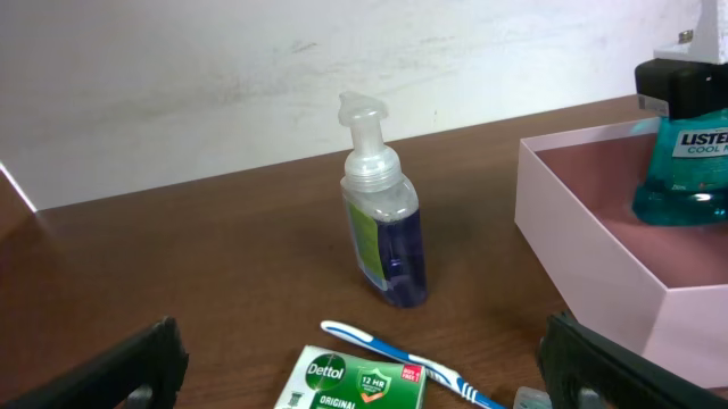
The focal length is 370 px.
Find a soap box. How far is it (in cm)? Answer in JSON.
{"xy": [337, 381], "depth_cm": 23.5}
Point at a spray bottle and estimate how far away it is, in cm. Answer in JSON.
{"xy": [380, 194], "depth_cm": 26.0}
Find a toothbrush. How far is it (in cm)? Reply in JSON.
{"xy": [339, 330], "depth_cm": 29.6}
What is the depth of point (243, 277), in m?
0.393
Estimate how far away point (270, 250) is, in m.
0.424
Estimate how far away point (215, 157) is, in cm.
61.9
